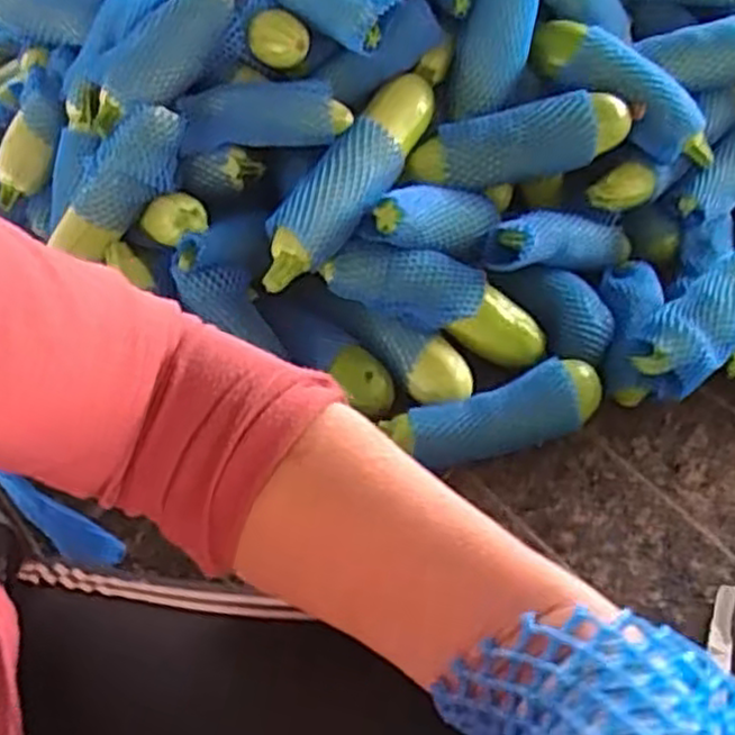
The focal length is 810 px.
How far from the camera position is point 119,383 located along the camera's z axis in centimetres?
29.0

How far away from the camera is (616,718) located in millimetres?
215

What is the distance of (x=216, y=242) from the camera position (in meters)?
0.83

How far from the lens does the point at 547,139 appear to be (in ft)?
2.87

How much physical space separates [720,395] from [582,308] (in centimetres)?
17.4

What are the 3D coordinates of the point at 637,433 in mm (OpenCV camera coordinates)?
(280, 68, 855)

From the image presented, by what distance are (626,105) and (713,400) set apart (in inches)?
12.94

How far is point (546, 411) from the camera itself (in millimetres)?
832

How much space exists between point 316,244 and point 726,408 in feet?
1.53

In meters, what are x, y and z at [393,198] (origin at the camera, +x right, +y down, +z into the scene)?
(0.025, -0.169, 0.807)

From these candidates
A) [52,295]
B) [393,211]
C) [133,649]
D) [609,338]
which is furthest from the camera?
[609,338]

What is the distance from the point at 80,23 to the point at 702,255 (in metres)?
0.75

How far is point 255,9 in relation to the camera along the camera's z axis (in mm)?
870

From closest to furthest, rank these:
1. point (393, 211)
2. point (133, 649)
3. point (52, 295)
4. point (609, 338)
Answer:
point (52, 295) → point (133, 649) → point (393, 211) → point (609, 338)

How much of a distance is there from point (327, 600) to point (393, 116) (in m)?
0.68

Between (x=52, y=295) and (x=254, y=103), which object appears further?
(x=254, y=103)

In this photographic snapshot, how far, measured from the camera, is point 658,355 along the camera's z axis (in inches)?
32.36

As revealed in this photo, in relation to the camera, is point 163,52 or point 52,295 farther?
point 163,52

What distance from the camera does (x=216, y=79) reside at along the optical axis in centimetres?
88.2

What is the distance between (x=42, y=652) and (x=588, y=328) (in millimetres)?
642

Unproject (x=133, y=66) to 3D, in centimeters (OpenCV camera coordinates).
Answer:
(-25.4, -32.6, 86.3)

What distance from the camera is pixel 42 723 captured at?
38.6cm

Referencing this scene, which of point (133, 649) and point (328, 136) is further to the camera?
point (328, 136)
